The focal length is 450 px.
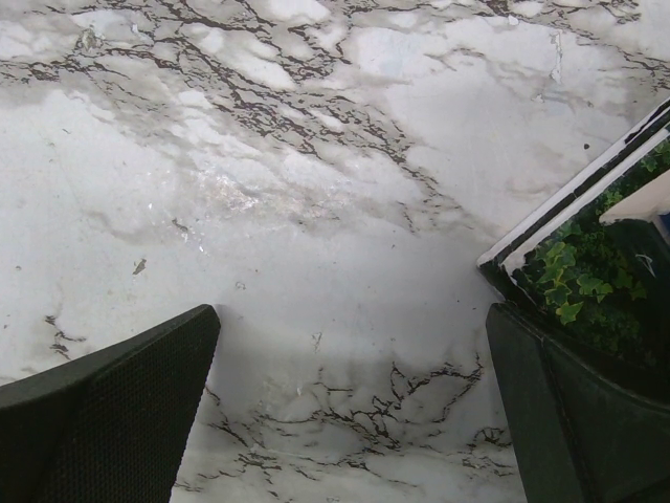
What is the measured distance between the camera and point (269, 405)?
156 millimetres

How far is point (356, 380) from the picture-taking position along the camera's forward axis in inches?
6.04

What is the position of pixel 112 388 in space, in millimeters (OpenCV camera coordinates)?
(-43, 27, 91)

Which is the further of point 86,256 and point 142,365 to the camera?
point 86,256

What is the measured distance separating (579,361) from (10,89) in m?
0.191

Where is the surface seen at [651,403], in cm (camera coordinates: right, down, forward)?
(4.7, 2.3, 6.3)

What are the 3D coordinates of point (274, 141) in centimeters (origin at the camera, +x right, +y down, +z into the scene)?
(-2.0, -3.7, 15.5)

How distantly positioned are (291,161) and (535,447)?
4.39 inches

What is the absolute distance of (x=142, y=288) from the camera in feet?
0.523

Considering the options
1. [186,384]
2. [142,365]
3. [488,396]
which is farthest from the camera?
[488,396]

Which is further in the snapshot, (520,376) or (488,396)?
(488,396)

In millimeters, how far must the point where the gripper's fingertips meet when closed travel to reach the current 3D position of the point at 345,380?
24

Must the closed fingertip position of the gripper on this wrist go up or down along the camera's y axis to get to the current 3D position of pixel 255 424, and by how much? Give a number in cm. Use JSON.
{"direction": "down", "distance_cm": 3.9}

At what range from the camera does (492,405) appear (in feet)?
0.491

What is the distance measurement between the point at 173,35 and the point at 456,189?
108 millimetres

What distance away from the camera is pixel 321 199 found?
15.4cm

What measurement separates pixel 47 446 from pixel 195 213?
0.094m

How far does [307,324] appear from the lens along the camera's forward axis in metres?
0.155

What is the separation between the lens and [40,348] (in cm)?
16.3

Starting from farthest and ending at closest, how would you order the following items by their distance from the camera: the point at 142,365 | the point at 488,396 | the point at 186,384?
the point at 488,396
the point at 186,384
the point at 142,365

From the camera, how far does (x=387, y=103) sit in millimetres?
152

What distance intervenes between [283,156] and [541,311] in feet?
0.312

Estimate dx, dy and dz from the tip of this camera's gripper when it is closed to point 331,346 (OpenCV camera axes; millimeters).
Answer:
(-7, 12, 5)

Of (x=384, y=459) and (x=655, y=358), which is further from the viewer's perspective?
(x=384, y=459)

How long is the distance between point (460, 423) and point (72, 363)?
0.116m

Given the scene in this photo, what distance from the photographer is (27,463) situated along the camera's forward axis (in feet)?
0.228

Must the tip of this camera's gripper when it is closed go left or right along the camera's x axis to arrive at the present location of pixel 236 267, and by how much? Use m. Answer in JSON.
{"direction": "left", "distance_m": 0.039}
